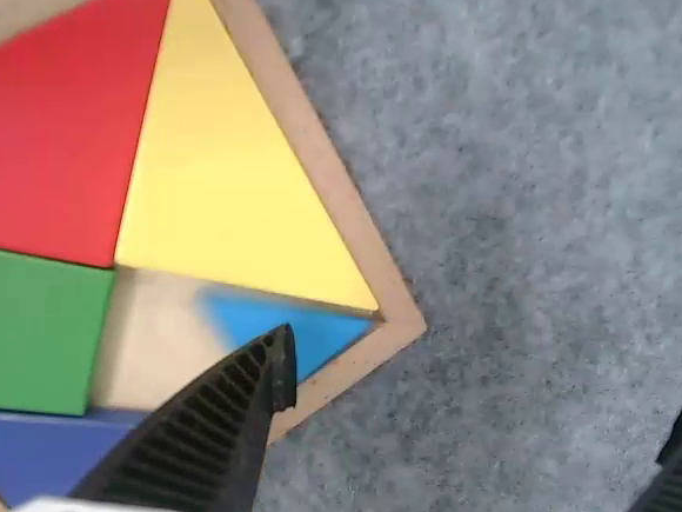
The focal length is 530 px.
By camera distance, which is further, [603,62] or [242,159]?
[603,62]

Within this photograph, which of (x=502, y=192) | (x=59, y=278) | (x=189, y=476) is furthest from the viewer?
(x=502, y=192)

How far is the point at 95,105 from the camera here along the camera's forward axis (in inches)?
5.06

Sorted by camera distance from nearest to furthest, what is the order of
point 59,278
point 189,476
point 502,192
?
point 189,476 → point 59,278 → point 502,192

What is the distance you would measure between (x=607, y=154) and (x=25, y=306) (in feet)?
0.596

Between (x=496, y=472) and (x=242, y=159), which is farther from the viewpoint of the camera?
(x=496, y=472)

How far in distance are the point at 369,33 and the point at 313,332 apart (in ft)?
0.287

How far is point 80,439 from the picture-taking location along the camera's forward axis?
0.440 feet

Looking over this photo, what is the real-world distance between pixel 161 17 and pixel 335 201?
0.064m

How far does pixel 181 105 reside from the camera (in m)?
0.135

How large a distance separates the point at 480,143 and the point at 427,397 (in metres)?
0.083

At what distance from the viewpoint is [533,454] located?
0.190 metres

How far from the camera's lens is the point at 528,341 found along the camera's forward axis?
0.183 m

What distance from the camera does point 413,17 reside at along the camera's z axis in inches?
6.15

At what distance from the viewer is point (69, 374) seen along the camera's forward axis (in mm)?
132

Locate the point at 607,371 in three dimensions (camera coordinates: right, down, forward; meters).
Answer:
(0.098, 0.042, 0.197)

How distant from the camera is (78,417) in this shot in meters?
0.135

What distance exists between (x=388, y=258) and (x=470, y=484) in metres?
0.087

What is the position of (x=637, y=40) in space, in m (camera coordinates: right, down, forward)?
(0.101, -0.073, 0.182)

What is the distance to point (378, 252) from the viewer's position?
0.157 m

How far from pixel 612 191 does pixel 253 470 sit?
0.153 meters

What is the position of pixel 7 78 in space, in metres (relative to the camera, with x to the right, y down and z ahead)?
(-0.077, -0.041, 0.122)

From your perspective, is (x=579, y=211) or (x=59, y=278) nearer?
(x=59, y=278)
